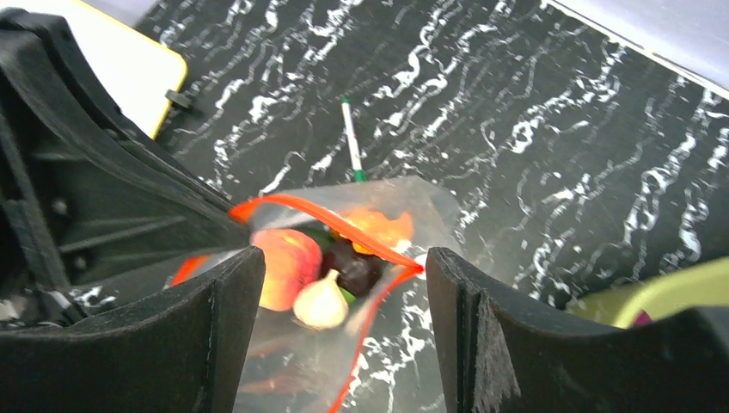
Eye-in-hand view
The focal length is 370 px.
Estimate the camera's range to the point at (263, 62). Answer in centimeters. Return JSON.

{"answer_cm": 51.7}

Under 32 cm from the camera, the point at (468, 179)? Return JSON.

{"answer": false}

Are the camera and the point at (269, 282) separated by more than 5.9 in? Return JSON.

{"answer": true}

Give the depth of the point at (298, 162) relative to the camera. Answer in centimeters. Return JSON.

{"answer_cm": 48.2}

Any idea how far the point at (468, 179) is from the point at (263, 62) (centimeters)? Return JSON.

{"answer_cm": 32.3}

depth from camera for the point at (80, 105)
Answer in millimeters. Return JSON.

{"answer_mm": 140}

